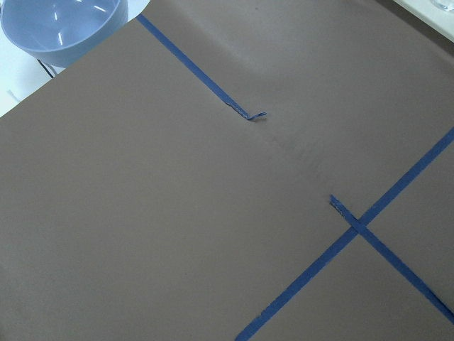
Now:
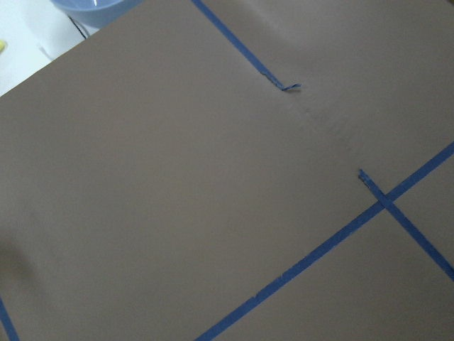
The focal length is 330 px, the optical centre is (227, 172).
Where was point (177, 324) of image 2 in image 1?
out of view
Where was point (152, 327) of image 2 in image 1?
out of view
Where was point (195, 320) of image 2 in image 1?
out of view
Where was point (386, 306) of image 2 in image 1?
out of view
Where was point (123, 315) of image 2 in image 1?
out of view
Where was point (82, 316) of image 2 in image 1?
out of view
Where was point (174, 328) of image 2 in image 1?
out of view
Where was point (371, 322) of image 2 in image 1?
out of view
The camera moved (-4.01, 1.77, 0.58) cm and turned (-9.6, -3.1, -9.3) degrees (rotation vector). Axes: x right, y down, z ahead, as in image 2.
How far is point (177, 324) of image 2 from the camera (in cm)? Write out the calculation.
Match in image 1: out of view, so can't triangulate
Depth by eye: about 33.4 cm
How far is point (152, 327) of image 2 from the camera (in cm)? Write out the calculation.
Match in image 1: out of view, so can't triangulate
Depth by eye: about 33.7 cm
